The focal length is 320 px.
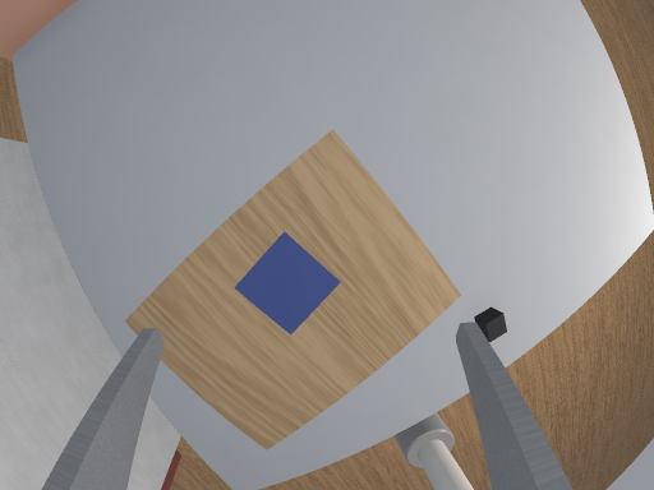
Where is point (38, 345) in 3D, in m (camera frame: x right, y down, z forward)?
(-0.552, 0.192, 0.425)

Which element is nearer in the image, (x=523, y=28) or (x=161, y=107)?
(x=161, y=107)

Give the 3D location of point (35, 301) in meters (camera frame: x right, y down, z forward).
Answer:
(-0.593, 0.115, 0.462)

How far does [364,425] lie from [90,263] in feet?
1.54

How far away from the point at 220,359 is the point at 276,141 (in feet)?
0.97

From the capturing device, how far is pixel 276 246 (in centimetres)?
39.1

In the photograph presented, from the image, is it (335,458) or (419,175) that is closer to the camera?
(419,175)

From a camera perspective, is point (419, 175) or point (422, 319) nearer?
point (419, 175)

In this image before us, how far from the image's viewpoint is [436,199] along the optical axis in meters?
0.41

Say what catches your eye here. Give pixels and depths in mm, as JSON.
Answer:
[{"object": "tile", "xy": [288, 283], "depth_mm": 399}, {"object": "cube", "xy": [492, 323], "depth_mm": 411}]

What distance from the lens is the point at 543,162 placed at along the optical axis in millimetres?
428

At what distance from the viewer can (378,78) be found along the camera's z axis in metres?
0.38

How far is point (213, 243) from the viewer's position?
15.11 inches

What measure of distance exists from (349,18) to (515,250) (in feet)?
1.36

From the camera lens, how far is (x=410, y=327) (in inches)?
16.94

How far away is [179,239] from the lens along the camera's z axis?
1.239ft

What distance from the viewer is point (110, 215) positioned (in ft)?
1.19

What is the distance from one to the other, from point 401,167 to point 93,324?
755 millimetres
